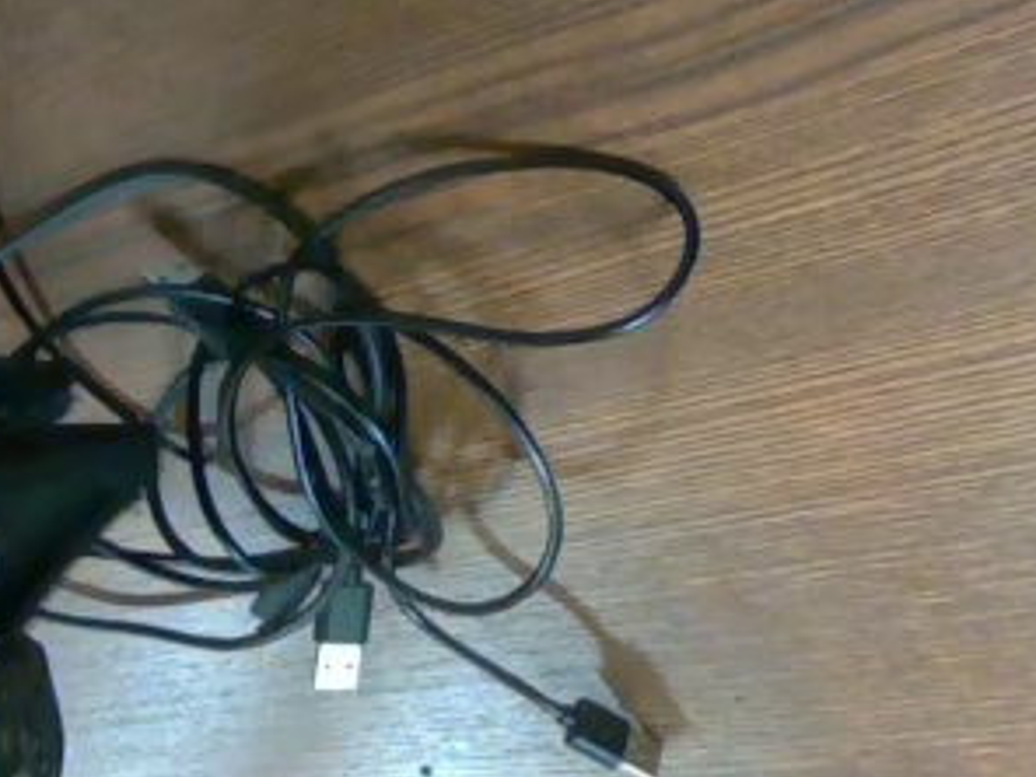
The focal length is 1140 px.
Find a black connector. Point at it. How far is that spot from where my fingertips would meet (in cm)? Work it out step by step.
Where the fingertips would meet: at (610, 704), depth ~ 9.5 cm
Black connector: at (617, 743), depth ~ 32.4 cm
Ahead = object depth - fingertip depth = 32.4 - 9.5 = 22.9 cm
Right of the fingertips ~ 0.2 cm
Down from the fingertips ~ 9.6 cm
Distance = sqrt(ahead**2 + right**2 + down**2) = sqrt(22.9**2 + 0.2**2 + 9.6**2) = 24.8 cm
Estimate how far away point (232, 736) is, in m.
0.385
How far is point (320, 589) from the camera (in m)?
0.341
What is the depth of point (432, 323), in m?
0.301
